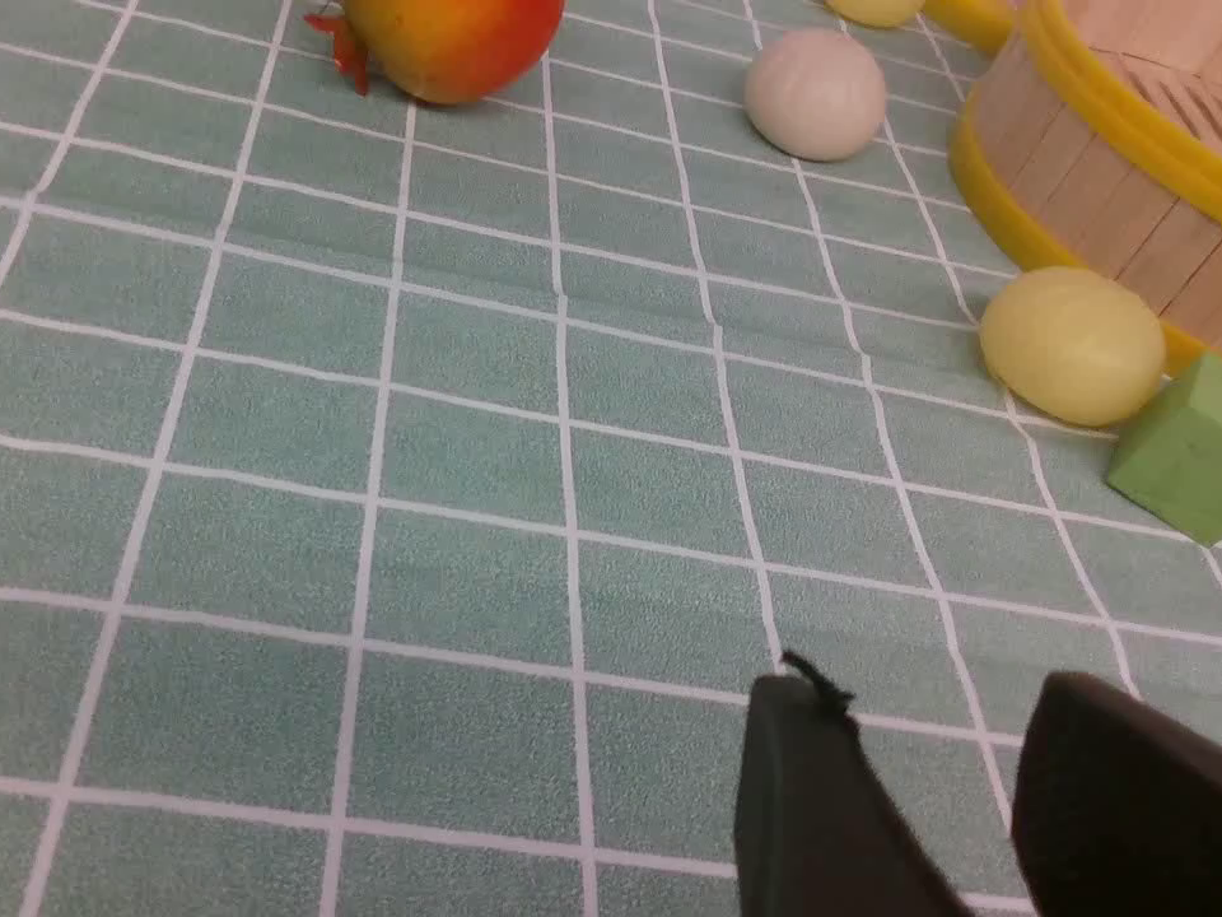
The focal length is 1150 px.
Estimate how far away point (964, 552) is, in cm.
29.7
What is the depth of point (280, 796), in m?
0.20
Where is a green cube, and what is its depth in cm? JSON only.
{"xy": [1209, 447], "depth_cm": 31.1}
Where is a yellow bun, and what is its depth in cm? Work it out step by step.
Pixel: (1071, 344)
Edge pixels: (1038, 409), (1110, 279)
Size in the image = sqrt((1110 - 1038)**2 + (409 - 279)**2) = 149 px
Actual size ~ 4.4 cm
Depth = focal length * actual size / size in the image = 1150 * 4.4 / 149 = 34.0 cm
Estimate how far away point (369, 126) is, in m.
0.36
